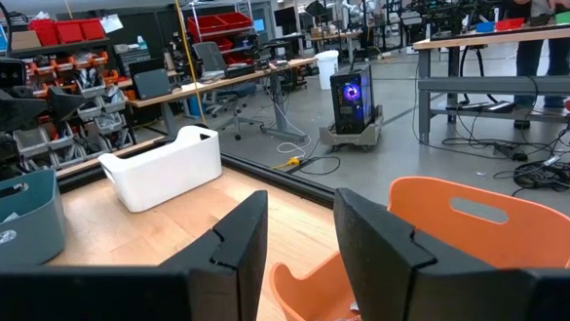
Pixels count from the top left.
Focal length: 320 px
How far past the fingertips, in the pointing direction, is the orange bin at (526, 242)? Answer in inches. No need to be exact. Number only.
4

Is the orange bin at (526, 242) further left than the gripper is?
No

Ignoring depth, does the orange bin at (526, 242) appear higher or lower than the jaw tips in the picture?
Lower

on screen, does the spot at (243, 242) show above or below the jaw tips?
Below

